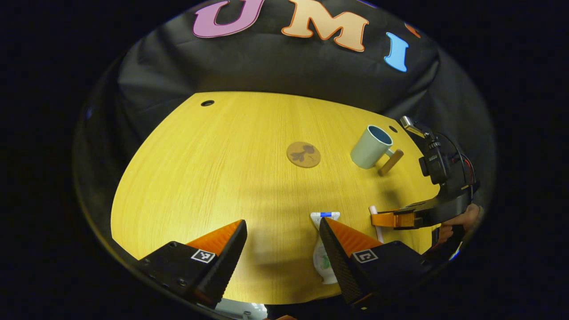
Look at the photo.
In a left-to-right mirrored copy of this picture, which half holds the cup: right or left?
left

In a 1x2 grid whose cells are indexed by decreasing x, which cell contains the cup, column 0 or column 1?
column 0

